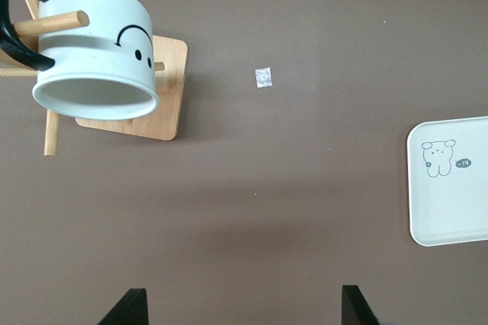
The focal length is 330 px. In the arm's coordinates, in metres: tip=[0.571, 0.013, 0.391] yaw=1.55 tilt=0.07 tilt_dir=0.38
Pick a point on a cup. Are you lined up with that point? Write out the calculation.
Cup: at (95, 68)
Where the gripper would land: (254, 169)
Offset right in the picture ≈ -0.113 m
Offset up in the picture ≈ 0.125 m
Picture right, in the arm's axes = (cos(yaw), sin(yaw)) = (cos(1.55), sin(1.55)) = (0.021, 1.000)
Picture up, in the arm's axes = (-sin(yaw), cos(yaw)) = (-1.000, 0.021)
Move = offset right × picture right + offset up × picture up = -0.113 × (0.021, 1.000) + 0.125 × (-1.000, 0.021) = (-0.127, -0.110) m
Goal = tip + move = (0.571, 0.013) + (-0.127, -0.110) = (0.444, -0.097) m
Distance to move = √((-0.127)² + (-0.110)²) = 0.168 m
Lined up (within 0.02 m)? 0.168 ≥ 0.02, so no
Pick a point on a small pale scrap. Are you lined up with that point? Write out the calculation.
Small pale scrap: at (263, 80)
Where the gripper would land: (254, 169)
Offset right in the picture ≈ 0.017 m
Offset up in the picture ≈ 0.147 m
Picture right, in the arm's axes = (cos(yaw), sin(yaw)) = (cos(1.55), sin(1.55)) = (0.021, 1.000)
Picture up, in the arm's axes = (-sin(yaw), cos(yaw)) = (-1.000, 0.021)
Move = offset right × picture right + offset up × picture up = 0.017 × (0.021, 1.000) + 0.147 × (-1.000, 0.021) = (-0.147, 0.020) m
Goal = tip + move = (0.571, 0.013) + (-0.147, 0.020) = (0.424, 0.033) m
Distance to move = √((-0.147)² + 0.020²) = 0.148 m
Lined up (within 0.02 m)? 0.148 ≥ 0.02, so no
